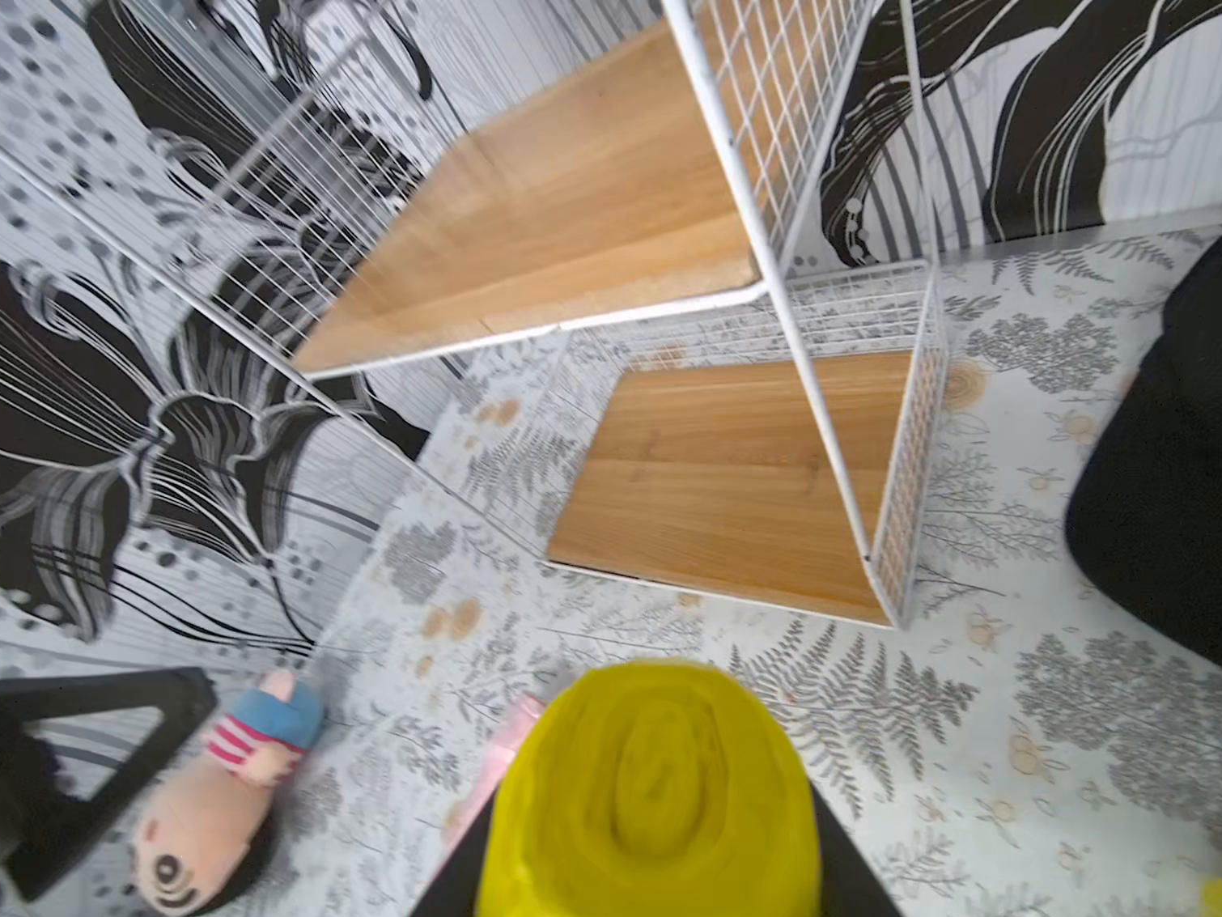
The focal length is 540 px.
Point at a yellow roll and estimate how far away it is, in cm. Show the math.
Pixel: (653, 834)
Opposite edges: (494, 816), (813, 816)
Apparent size = 813 − 494 = 319 px
Real size ≈ 4.3 cm
Depth = focal length × real size ÷ apparent size = 540 × 4.3 ÷ 319 = 7.3 cm
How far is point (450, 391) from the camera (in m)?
0.785
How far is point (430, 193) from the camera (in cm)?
33.5
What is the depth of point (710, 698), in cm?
8.2
